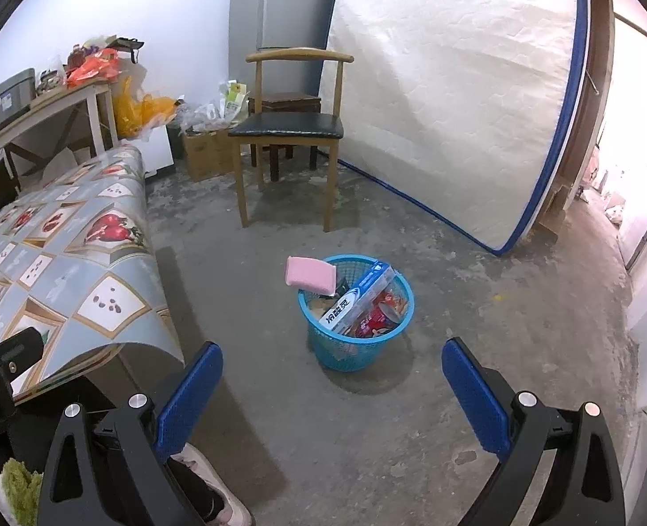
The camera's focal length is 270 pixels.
Work out how far the point at (267,134) is from the camera's viewpoint.
Options: 0.298 meters | 0.498 meters | 1.397 meters | 0.834 meters
Answer:
0.834 meters
Between the point at (343,90) and the chair at (289,131), how far is it?
Options: 0.610 meters | 0.888 meters
Answer:
0.888 meters
Measure how much further back the point at (506,233) is relative to the pink sponge at (310,275).
Options: 0.421 meters | 0.688 meters
Answer:
0.421 meters
How far into the scene is the point at (346,309), counting from the camera?
Options: 0.574 meters | 0.812 meters
Answer:
0.574 meters
Find the distance between the toothpaste box at (362,297) and the camera.
Options: 0.579 meters | 1.140 meters
Answer:
0.579 meters
What's the distance from my viewpoint to the concrete floor at (488,330)?
Options: 0.763 meters | 0.412 meters
Answer:
0.763 meters
